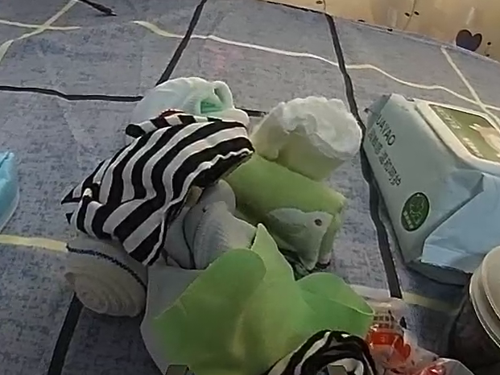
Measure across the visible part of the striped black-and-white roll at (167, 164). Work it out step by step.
Actual size ≈ 6.2 cm
Opposite edges: (99, 238), (210, 118)
Apparent size = √((210 - 99)² + (238 - 118)²) = 163 px
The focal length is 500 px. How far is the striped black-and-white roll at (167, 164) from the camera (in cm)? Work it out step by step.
Distance = focal length × actual size / apparent size = 500 × 6.2 / 163 = 19.0 cm
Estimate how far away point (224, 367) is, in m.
0.176
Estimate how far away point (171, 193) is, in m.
0.174
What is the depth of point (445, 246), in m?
0.250
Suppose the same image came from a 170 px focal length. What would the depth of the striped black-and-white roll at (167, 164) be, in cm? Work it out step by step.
Distance = focal length × actual size / apparent size = 170 × 6.2 / 163 = 6.5 cm
